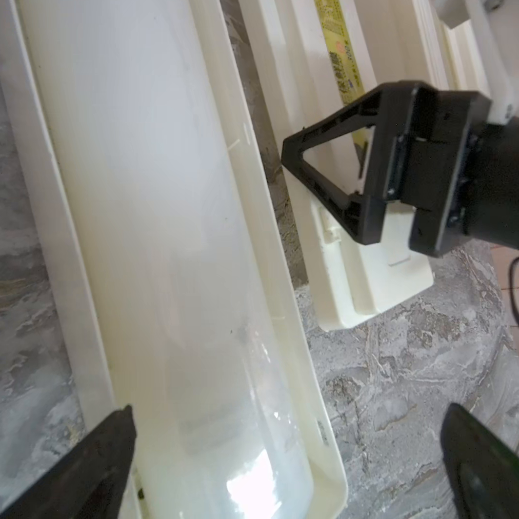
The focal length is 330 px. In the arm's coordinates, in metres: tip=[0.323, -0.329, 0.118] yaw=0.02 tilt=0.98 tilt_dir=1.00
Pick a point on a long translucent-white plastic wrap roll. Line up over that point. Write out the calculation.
Long translucent-white plastic wrap roll: pixel (114, 47)
Going straight down, the gripper lands at: (161, 385)
Offset right in the image ~ -0.052 m
Offset up in the image ~ 0.127 m
Image right, in the arm's axes = (cos(yaw), sin(yaw)) = (cos(0.02), sin(0.02)) = (1.000, 0.020)
Image up, in the arm's axes = (-sin(yaw), cos(yaw)) = (-0.020, 1.000)
Move = offset right * image right + offset up * image up = -0.052 * (1.000, 0.020) + 0.127 * (-0.020, 1.000) = (-0.055, 0.126) m
Goal = tip + move = (0.323, -0.329) + (-0.055, 0.126) = (0.268, -0.203) m
Distance to move = sqrt((-0.055)**2 + 0.126**2) = 0.137 m
Lined up to begin with (within 0.02 m)? 0.137 >= 0.02, so no
